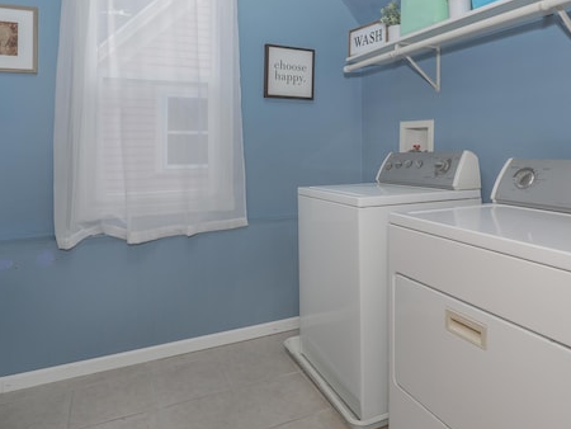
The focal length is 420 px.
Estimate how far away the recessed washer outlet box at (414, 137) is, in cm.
239.8
